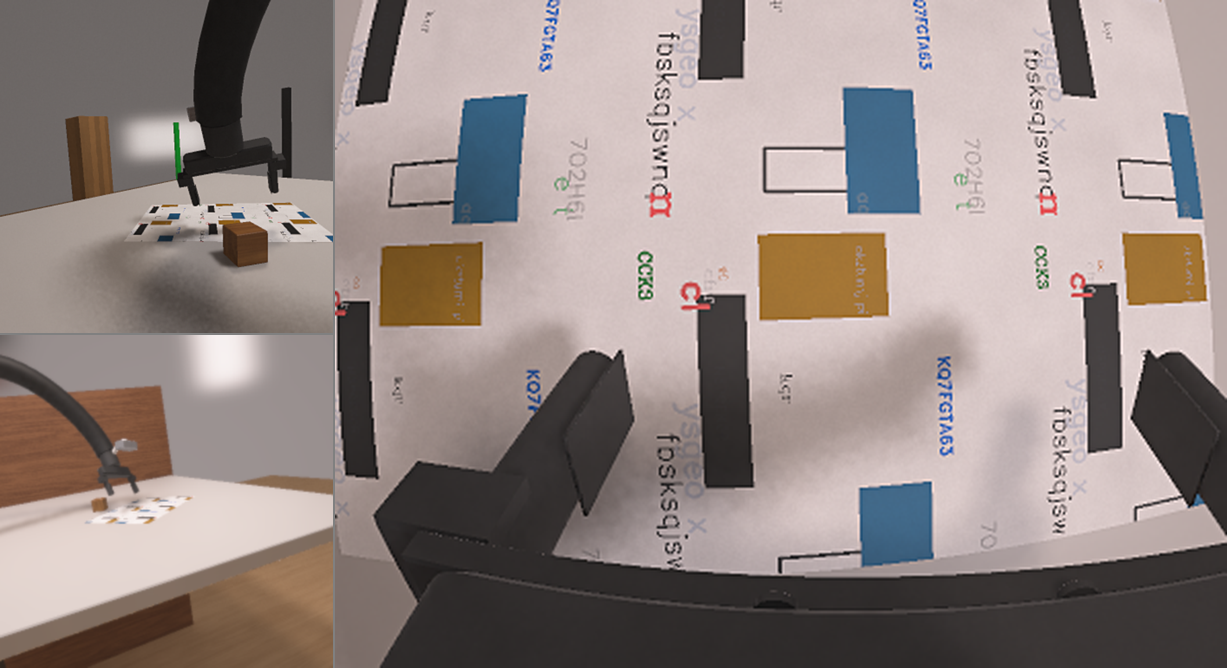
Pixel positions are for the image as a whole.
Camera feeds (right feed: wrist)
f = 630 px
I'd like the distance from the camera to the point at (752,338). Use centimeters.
Approximately 17.4 cm.
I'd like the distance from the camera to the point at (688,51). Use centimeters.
Approximately 17.3 cm.
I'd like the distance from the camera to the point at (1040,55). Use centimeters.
Approximately 18.1 cm.
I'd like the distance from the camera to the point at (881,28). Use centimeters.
Approximately 17.7 cm.
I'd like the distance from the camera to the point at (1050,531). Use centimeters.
Approximately 17.9 cm.
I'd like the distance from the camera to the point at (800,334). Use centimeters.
Approximately 17.5 cm.
